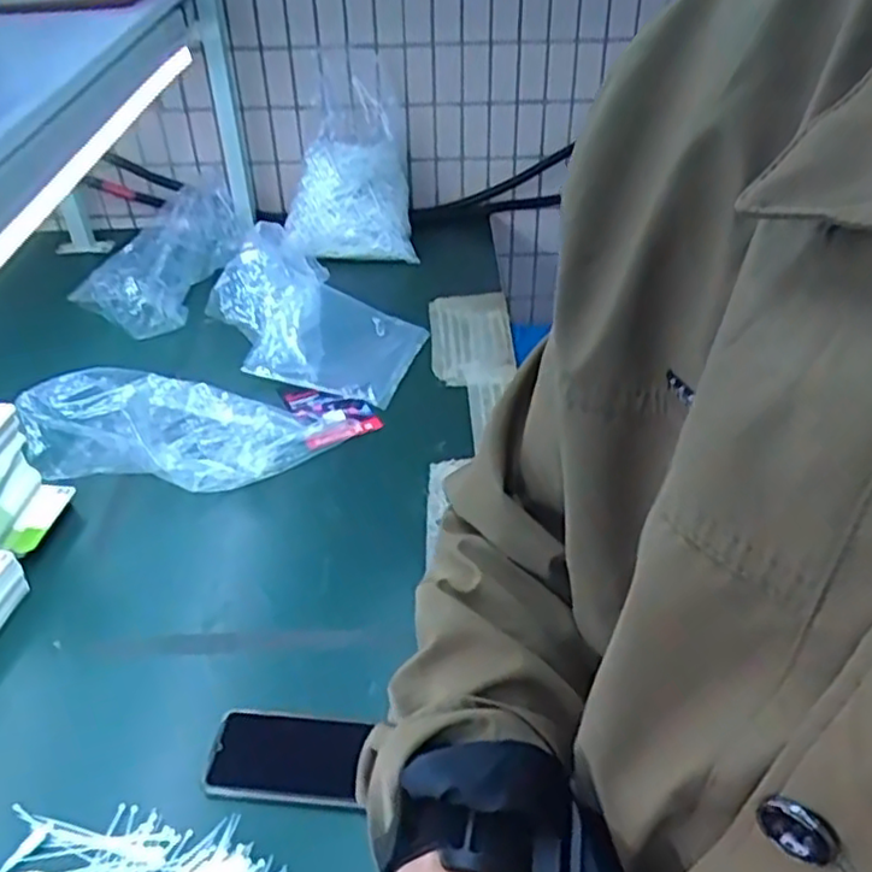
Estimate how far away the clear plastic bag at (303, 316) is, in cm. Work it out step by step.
Endpoints: (220, 273), (393, 396)
Real size ~ 32.0 cm
Size in pixels = sqrt((393 - 220)**2 + (396 - 273)**2) = 212 px
Focal length ~ 790 px
Distance from the camera = focal length * real size / size in pixels = 790 * 32.0 / 212 = 119.2 cm
